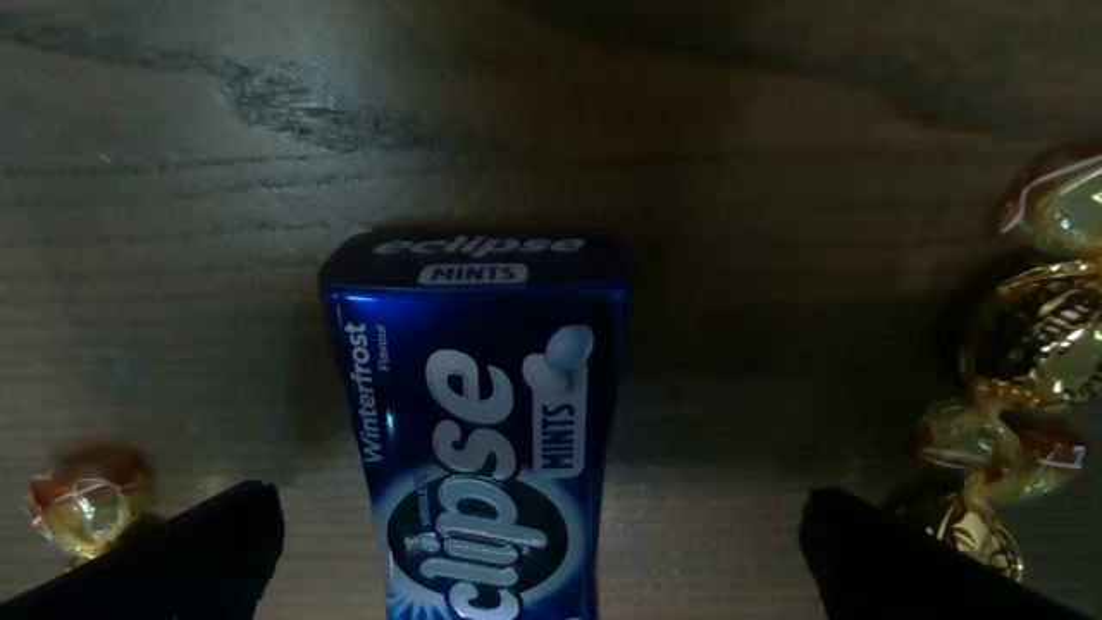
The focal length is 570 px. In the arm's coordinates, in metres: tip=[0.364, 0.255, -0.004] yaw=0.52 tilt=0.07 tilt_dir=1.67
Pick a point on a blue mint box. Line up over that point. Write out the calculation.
Blue mint box: pixel (476, 316)
Where the gripper would land: (549, 488)
Error right in the image ≈ -0.009 m
Error up in the image ≈ 0.041 m
Image right, in the arm's axes = (cos(yaw), sin(yaw)) = (cos(0.52), sin(0.52)) = (0.868, 0.497)
Image up, in the arm's axes = (-sin(yaw), cos(yaw)) = (-0.497, 0.868)
Move = error right × image right + error up × image up = -0.009 × (0.868, 0.497) + 0.041 × (-0.497, 0.868) = (-0.028, 0.031) m
Goal = tip + move = (0.364, 0.255) + (-0.028, 0.031) = (0.336, 0.286) m
Distance to move = √((-0.028)² + 0.031²) = 0.042 m
Lined up before moving (within 0.02 m)? 0.042 ≥ 0.02, so no
